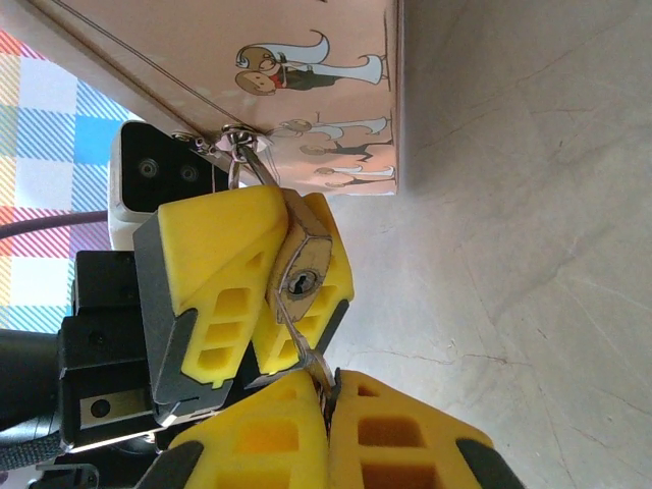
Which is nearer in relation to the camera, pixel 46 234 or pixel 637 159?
pixel 637 159

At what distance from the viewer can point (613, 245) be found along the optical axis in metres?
0.126

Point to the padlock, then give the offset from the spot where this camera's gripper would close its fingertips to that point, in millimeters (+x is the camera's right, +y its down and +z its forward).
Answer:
(302, 273), offset (-7, -28, 14)

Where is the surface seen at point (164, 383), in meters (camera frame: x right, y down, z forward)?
(-0.045, 0.040, 0.115)

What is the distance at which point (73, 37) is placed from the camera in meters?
0.088

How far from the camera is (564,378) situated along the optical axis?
0.460 ft

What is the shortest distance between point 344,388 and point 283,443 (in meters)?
0.016

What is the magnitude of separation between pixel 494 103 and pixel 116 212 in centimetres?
17.5

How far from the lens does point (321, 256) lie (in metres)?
0.105

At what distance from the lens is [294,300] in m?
0.111

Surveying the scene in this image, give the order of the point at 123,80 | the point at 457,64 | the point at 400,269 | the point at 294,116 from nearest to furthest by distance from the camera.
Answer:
the point at 123,80
the point at 294,116
the point at 457,64
the point at 400,269

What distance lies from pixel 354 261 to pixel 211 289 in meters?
0.229

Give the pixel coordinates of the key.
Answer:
(308, 352)

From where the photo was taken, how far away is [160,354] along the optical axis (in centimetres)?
11.2

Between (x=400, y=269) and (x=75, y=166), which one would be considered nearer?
(x=400, y=269)

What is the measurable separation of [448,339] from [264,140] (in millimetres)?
134

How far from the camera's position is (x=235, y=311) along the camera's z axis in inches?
4.45

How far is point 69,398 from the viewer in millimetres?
132

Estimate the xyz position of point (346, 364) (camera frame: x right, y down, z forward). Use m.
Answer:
(0.021, 0.097, 0.328)
